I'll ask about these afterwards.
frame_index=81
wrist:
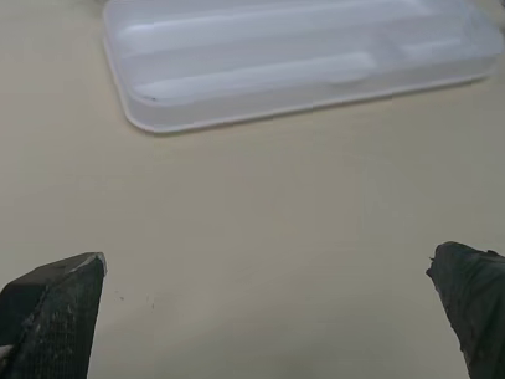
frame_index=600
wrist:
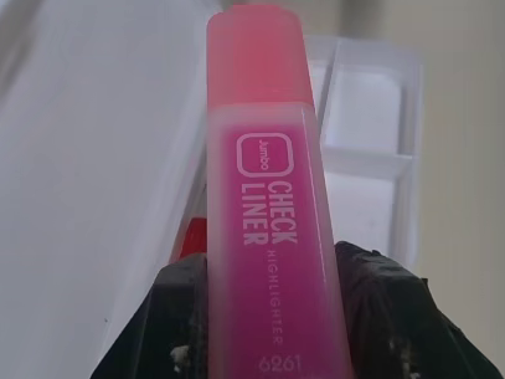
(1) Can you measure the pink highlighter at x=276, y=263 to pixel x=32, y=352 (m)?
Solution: 0.082 m.
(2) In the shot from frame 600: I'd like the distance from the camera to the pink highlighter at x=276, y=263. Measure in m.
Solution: 0.091 m.
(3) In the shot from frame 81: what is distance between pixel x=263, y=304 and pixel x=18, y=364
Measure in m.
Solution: 0.116 m.
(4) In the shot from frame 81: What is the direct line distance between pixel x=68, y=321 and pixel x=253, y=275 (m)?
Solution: 0.105 m.
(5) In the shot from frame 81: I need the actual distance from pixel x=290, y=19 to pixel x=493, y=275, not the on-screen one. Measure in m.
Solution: 0.247 m.
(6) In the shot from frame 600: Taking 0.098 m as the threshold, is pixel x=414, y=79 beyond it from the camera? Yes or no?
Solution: Yes.
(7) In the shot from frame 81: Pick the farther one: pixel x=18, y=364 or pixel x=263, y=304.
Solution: Pixel x=263, y=304.
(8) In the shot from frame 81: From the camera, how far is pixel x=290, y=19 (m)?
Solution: 0.300 m.
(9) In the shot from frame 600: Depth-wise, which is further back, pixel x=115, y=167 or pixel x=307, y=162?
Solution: Pixel x=115, y=167.
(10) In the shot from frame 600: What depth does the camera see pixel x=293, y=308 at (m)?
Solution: 0.086 m.
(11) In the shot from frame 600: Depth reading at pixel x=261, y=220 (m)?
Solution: 0.096 m.
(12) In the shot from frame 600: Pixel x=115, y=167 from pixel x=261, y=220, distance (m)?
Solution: 0.084 m.
